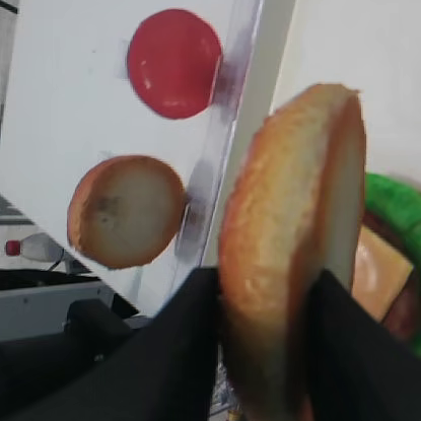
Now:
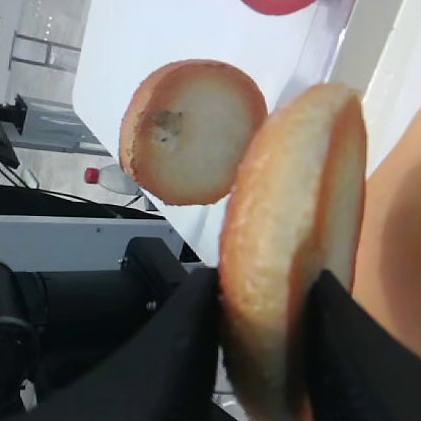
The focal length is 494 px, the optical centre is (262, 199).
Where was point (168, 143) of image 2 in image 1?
[108, 222]
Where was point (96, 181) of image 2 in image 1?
[18, 252]
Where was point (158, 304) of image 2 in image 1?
[107, 354]
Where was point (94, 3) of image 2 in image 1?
[13, 95]
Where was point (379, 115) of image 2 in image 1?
hidden
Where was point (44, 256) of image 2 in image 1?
out of view
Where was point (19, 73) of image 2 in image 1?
out of view
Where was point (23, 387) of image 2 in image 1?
out of view
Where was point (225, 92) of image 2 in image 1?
[149, 177]
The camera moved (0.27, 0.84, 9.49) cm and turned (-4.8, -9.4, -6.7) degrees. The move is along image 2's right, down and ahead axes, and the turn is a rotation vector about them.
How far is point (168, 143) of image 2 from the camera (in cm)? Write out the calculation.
Match in image 1: (108, 222)
Lens distortion: small
Corrected for the turn = (108, 222) rotated by (4.8, 9.4, 6.7) degrees = (194, 168)
Disparity in x = 194 - 168 = 26 px
Pixels from centre = 194 - 262 = -68 px
Depth = (focal length * move right - pixels from centre * move ahead) / disparity = (494 * 0.27 - (-68) * 9.49) / 26 = (133.38 - (-645.32)) / 26 = 778.7 / 26 = 30.0 cm
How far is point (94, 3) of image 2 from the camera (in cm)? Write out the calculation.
Match in image 1: (13, 95)
Lens distortion: small
Corrected for the turn = (13, 95) rotated by (4.8, 9.4, 6.7) degrees = (118, 36)
Disparity in y = 36 - 3 = 33 px
Pixels from centre = 36 - 199 = -163 px
Depth = (focal length * move down - pixels from centre * move ahead) / disparity = (494 * 0.84 - (-163) * 9.49) / 33 = (414.96 - (-1546.87)) / 33 = 1961.83 / 33 = 59.4 cm
